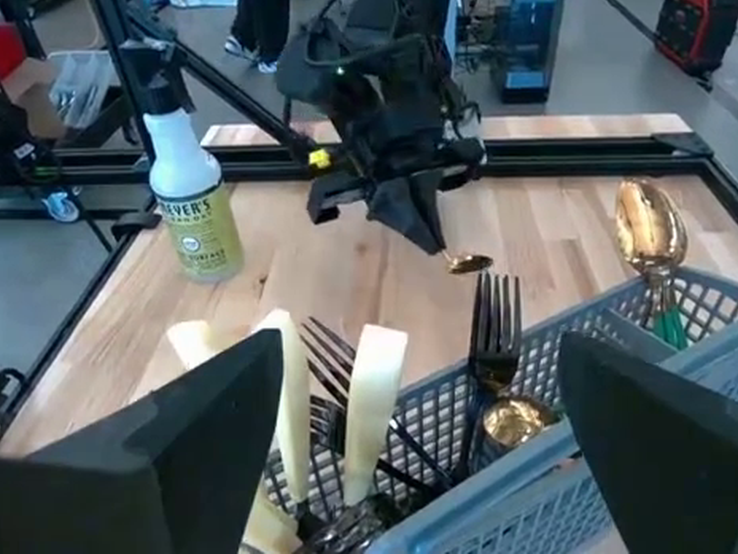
Question: Which lateral direction in the image, right or left, should the gold spoon at 652,236 be shifted to align with the gripper?
Answer: Left.

Question: What sideways direction in this view does the spray bottle at 185,177 need to be moved for it to be in line with the gripper?
Answer: Right.

Question: Would the gripper's fingertips pass the spray bottle at 185,177 on a forward move of 24cm?
Answer: Nope.

